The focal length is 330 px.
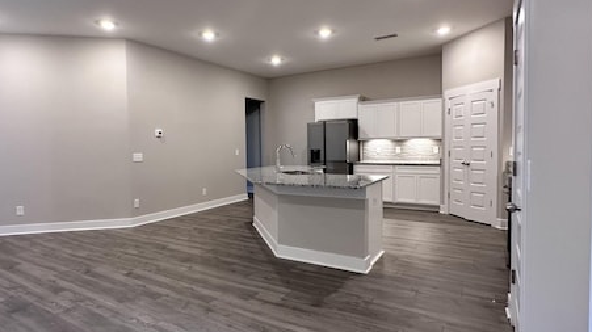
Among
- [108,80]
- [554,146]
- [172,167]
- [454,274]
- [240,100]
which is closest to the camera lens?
[554,146]

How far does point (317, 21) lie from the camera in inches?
175

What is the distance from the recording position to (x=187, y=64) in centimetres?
594

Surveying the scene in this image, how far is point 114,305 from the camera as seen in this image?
8.21 ft

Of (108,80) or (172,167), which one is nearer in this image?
(108,80)

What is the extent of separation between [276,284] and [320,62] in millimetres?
5014

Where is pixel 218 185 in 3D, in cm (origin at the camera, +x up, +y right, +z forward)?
(-41, -166, 676)

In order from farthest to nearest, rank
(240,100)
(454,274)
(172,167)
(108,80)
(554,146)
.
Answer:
(240,100) → (172,167) → (108,80) → (454,274) → (554,146)

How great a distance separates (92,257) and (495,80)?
574 centimetres

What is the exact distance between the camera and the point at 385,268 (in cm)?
334

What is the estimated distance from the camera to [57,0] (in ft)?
11.3

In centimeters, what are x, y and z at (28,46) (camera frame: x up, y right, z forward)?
(174, -391, 443)

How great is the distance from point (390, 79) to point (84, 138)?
5.67 m

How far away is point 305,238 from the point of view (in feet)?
11.5

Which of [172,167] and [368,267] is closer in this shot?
[368,267]

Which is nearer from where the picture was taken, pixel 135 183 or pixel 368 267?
pixel 368 267

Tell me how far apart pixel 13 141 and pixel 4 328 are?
11.3 feet

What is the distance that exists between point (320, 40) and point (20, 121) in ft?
15.4

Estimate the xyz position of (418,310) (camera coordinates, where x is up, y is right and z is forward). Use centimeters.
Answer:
(-107, 89, 253)

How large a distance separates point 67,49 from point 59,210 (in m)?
2.42

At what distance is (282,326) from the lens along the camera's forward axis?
7.43ft

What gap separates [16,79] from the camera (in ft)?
14.5

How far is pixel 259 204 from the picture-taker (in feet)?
15.7
